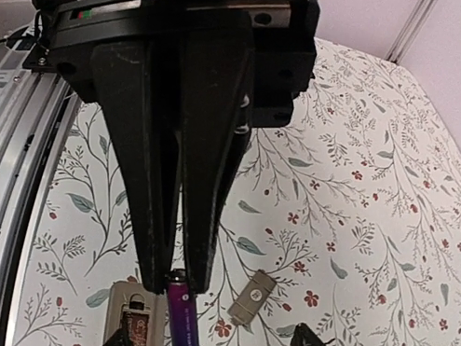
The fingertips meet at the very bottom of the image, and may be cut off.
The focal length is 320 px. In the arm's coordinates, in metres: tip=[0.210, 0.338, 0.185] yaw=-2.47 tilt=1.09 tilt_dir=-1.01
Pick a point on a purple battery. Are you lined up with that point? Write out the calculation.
Purple battery: pixel (182, 300)
Where the gripper would land, going straight down: (204, 344)
Gap right in the image ~ -0.010 m
Gap up in the image ~ 0.013 m
Image right, in the arm's axes = (cos(yaw), sin(yaw)) = (cos(-2.47), sin(-2.47)) = (-0.783, -0.622)
Image up, in the arm's axes = (-sin(yaw), cos(yaw)) = (0.622, -0.783)
Move = gap right * image right + gap up * image up = -0.010 * (-0.783, -0.622) + 0.013 * (0.622, -0.783) = (0.016, -0.004) m
New position = tip + move = (0.210, 0.338) + (0.016, -0.004) = (0.226, 0.334) m
Length of the move = sqrt(0.016**2 + (-0.004)**2) = 0.016 m
Lined up (within 0.02 m)? 0.016 < 0.02, so yes
